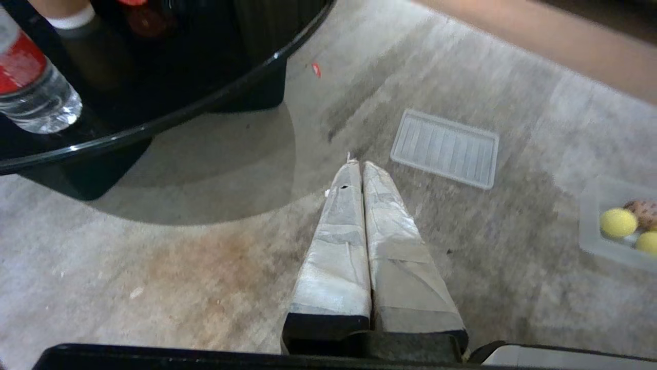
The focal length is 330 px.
(1) By how much does the camera's distance to the spot at pixel x=443, y=51 exceed its distance to the spot at pixel x=23, y=316 (cm)?
Solution: Approximately 43.0 centimetres.
(2) Less than 30 centimetres from the camera: is that where the spot at pixel x=223, y=310 is? Reply YES or NO.
Solution: NO
(3) The spot at pixel x=555, y=101 is less than 200 centimetres from camera, true? Reply YES or NO.
Solution: YES
(4) Depth estimate for the spot at pixel x=613, y=328, please. [cm]
Solution: That's 68.6 centimetres.
(5) From the camera, how far is the spot at pixel x=495, y=96 (cm)?
Solution: Roughly 100.1 centimetres.
(6) How far is the spot at pixel x=320, y=59 from where the picture was taken (cm)?
Solution: Its depth is about 106.1 centimetres.
(7) Give me the direct distance from the spot at pixel x=495, y=96 to the spot at pixel x=223, y=310. [cm]
Solution: 95.4 centimetres
